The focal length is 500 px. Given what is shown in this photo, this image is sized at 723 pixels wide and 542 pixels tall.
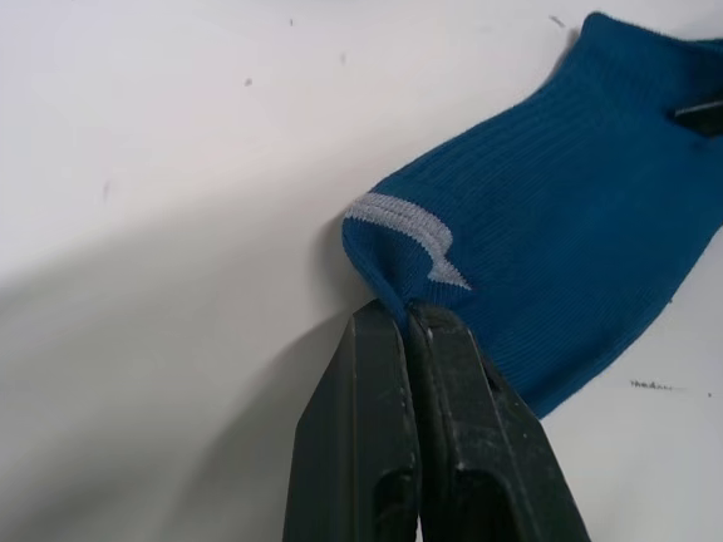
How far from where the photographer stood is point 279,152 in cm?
10.5

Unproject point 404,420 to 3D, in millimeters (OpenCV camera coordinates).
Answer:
(5, 19, 62)

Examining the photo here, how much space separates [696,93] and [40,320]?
0.673ft

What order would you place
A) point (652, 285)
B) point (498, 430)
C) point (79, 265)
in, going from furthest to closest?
point (652, 285) → point (79, 265) → point (498, 430)

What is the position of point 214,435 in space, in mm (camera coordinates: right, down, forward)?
(-26, 29, 88)

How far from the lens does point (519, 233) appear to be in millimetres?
118

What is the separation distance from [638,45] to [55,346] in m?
0.187

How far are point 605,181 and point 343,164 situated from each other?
78mm

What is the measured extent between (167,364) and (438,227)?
0.194ft

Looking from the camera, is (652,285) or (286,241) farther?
(652,285)

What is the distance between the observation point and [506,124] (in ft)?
0.408

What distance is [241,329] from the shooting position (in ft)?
0.308

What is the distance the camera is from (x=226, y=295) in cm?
9.4

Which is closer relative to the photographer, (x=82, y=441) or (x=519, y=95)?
(x=82, y=441)

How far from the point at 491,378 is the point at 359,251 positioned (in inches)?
1.30

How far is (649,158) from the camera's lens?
0.158m

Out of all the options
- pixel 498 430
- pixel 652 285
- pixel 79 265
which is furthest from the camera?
pixel 652 285

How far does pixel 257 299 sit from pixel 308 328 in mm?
12

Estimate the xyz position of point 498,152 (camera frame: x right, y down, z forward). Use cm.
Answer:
(3.3, -2.8, 11.8)

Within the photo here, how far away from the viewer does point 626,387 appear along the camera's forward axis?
0.137 meters

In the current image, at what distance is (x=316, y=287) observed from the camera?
0.336ft

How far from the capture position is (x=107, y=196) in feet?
0.291
